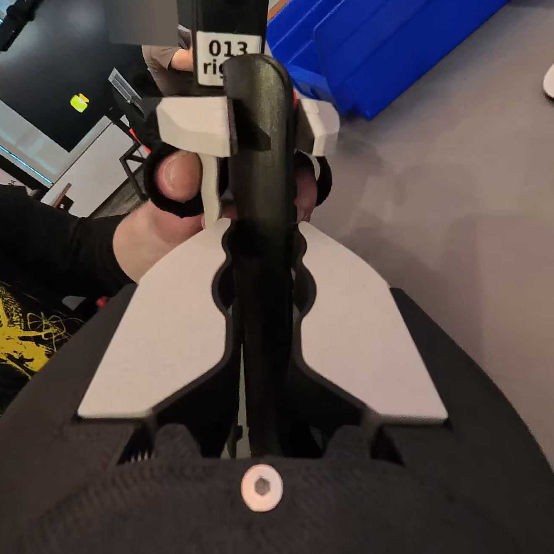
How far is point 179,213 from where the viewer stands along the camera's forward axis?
161mm

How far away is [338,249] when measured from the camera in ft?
0.36

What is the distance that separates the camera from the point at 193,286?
93mm

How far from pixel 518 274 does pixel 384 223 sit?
0.300ft

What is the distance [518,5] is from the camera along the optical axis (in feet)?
0.92

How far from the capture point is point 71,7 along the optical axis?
9.071ft

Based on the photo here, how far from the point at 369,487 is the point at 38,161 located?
5817 millimetres

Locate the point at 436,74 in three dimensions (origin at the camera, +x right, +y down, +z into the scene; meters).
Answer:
(0.144, -0.186, 0.301)

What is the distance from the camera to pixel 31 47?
2.92 m

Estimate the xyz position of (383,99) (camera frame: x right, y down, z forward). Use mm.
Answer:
(102, -172, 317)

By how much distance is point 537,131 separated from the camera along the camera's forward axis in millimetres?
203

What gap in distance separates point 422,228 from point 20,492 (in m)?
0.22

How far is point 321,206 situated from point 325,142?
204mm

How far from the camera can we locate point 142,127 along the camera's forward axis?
2056mm

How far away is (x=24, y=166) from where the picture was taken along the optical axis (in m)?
4.47

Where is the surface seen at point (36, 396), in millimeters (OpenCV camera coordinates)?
(-46, 22, 66)

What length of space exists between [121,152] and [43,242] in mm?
4696
